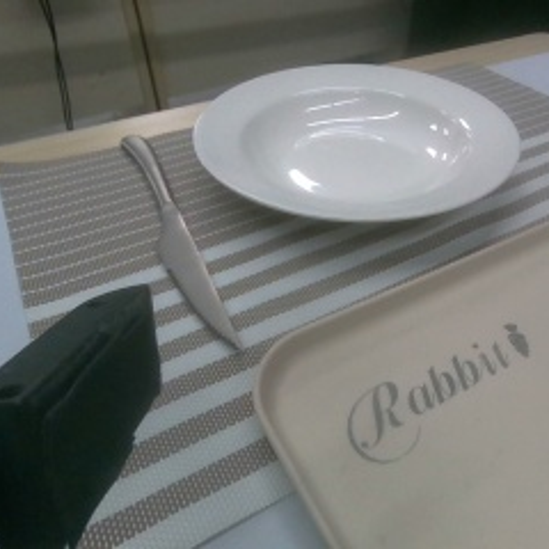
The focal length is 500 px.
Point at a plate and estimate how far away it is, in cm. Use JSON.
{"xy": [337, 142], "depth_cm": 36.5}
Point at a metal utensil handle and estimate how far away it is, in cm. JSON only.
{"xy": [133, 142], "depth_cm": 36.6}
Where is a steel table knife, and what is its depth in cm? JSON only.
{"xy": [177, 250], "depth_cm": 28.0}
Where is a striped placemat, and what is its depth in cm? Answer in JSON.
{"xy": [296, 268], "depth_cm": 27.3}
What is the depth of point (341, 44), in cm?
155.7
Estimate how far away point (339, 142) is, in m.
0.36
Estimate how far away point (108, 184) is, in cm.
33.6
